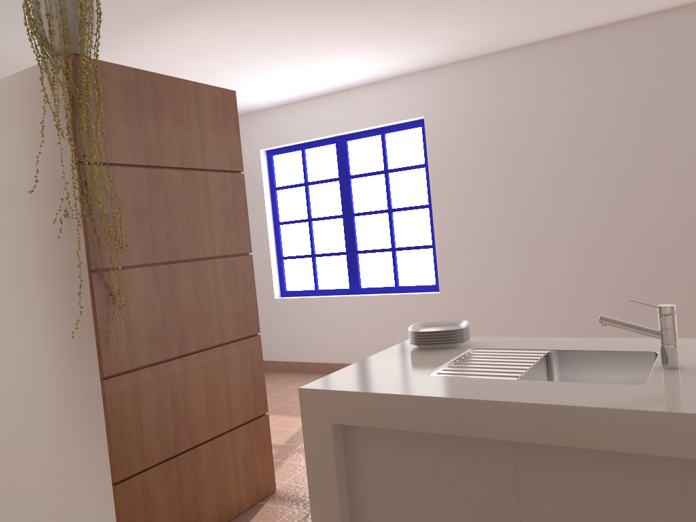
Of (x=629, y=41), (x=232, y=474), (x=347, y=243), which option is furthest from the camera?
(x=347, y=243)

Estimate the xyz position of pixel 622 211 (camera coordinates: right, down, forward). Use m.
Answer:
(1.89, -0.34, 4.14)

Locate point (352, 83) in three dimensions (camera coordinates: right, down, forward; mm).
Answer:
(37, -1472, 4990)

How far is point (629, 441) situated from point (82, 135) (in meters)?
1.98

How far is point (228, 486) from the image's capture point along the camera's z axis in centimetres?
274

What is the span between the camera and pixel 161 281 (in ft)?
8.17

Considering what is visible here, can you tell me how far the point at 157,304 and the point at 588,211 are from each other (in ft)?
10.2

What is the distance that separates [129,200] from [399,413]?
1.41 m

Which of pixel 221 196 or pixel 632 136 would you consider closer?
pixel 221 196

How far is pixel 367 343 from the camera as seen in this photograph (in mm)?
5307

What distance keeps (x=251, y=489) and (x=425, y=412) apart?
159cm

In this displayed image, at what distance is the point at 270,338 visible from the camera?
5881mm

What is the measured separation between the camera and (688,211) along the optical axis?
3.93 metres

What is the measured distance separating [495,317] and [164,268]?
115 inches

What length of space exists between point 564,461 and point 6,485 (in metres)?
2.42

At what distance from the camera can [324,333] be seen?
18.2 ft

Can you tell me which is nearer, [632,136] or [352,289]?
[632,136]

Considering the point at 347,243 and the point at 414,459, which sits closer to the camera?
the point at 414,459

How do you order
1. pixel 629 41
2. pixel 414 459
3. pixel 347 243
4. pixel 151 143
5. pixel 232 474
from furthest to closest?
pixel 347 243 > pixel 629 41 > pixel 232 474 > pixel 151 143 > pixel 414 459

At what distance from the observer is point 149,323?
2.43 metres

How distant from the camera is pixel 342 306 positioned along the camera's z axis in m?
5.41

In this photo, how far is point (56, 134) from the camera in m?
2.26

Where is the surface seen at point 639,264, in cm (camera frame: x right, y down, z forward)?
(199, 2, 411)
